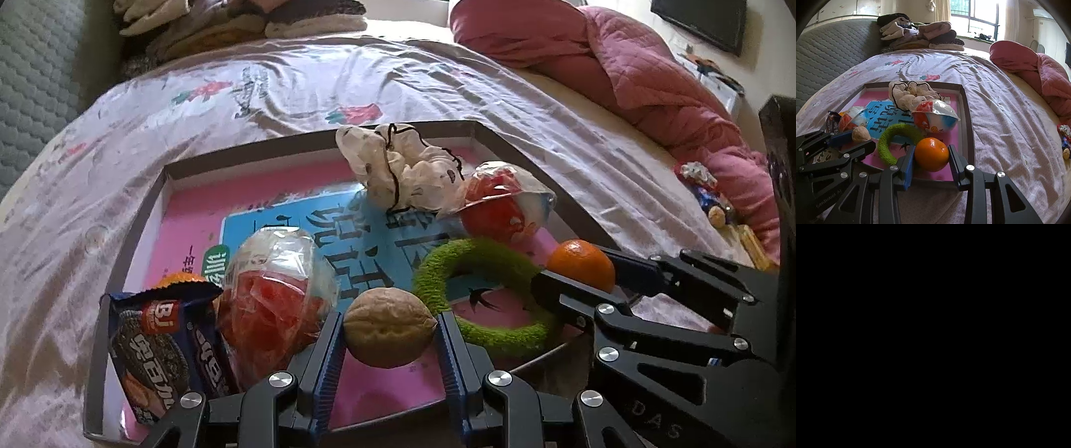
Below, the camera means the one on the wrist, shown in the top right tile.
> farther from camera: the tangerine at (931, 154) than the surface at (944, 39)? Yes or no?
No
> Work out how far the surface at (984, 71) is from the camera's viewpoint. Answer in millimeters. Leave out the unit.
415
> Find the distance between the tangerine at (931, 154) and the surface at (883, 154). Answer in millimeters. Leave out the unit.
70
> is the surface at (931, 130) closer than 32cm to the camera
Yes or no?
Yes
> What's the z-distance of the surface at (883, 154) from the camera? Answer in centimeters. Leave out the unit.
12.3
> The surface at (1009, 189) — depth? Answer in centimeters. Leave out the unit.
4.8
